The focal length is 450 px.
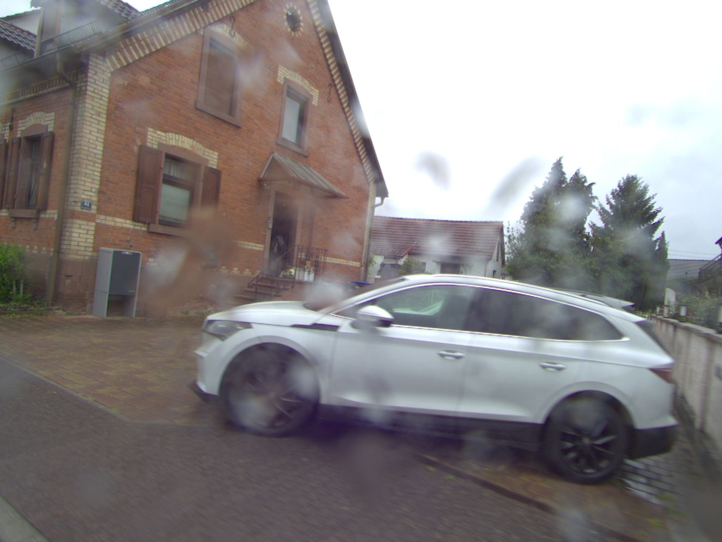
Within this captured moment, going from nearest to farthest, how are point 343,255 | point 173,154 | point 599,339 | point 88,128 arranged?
1. point 599,339
2. point 88,128
3. point 173,154
4. point 343,255

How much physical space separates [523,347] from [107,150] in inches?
346

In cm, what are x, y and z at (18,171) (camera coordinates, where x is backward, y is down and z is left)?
(-1032, -208, 747)

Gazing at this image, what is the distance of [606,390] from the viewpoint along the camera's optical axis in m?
3.66

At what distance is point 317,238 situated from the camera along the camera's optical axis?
14.5m

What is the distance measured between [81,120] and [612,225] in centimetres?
4741

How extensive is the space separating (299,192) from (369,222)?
12.7 ft

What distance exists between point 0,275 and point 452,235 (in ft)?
92.1

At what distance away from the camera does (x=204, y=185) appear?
10.9 meters

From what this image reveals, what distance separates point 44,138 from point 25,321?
3978mm

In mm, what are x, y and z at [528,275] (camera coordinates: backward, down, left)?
(-26421, 274, -10194)

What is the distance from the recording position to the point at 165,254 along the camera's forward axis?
403 inches

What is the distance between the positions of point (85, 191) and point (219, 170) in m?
3.15

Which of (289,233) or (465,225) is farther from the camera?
(465,225)

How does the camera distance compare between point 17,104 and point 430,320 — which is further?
point 17,104

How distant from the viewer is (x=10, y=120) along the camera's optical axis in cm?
1087

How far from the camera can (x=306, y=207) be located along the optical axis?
13973mm

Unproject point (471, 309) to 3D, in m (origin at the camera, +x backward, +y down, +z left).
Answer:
(-3.90, 0.33, -0.99)

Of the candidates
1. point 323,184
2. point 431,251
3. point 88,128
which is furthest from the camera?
point 431,251

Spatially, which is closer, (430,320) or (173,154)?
(430,320)

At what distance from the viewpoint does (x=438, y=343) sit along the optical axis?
3.76 m

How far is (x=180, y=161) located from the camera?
10.4 meters

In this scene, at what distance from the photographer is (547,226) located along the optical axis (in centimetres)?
2458
